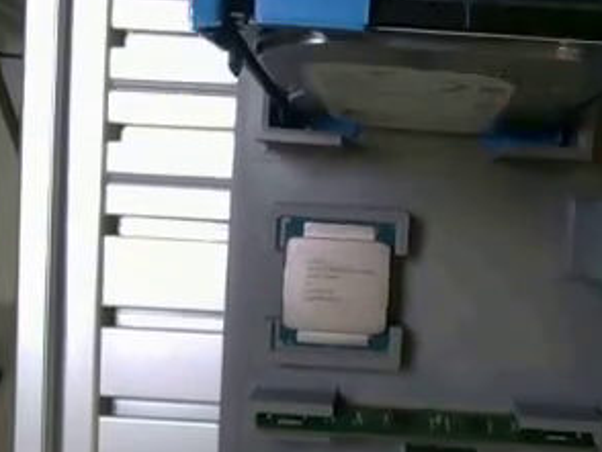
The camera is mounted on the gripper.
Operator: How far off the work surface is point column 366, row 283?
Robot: 1.6 cm
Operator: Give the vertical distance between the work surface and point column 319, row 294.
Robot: 1.7 cm
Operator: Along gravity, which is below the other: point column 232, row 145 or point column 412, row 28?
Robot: Point column 232, row 145
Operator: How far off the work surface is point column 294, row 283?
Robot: 1.7 cm
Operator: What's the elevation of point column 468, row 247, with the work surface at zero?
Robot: 0.0 cm
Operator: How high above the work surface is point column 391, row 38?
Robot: 15.1 cm
